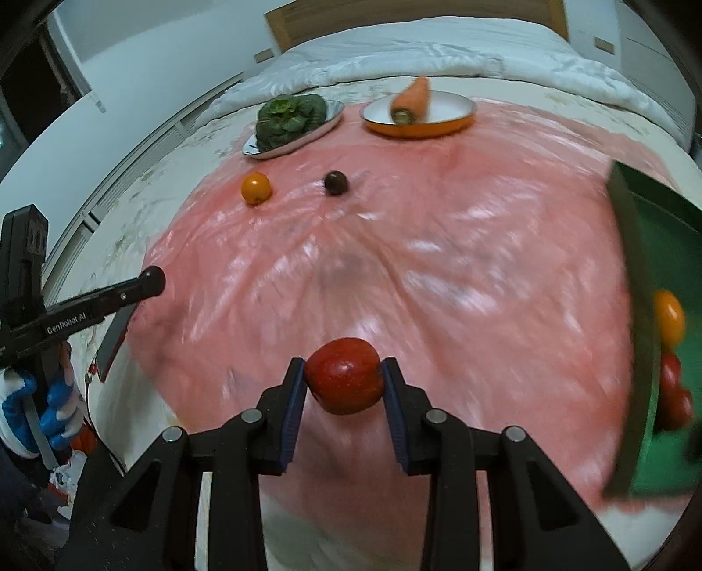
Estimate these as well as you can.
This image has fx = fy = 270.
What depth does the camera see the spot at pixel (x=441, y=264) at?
17.9 cm or so.

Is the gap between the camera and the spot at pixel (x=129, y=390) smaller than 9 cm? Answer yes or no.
no

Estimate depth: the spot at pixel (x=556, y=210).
Approximately 16.4 cm.

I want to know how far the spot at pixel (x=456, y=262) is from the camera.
I'd estimate 17.5 cm.

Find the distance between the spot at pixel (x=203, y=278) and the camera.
About 25.9 cm.

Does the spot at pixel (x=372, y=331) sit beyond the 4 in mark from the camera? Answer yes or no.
yes

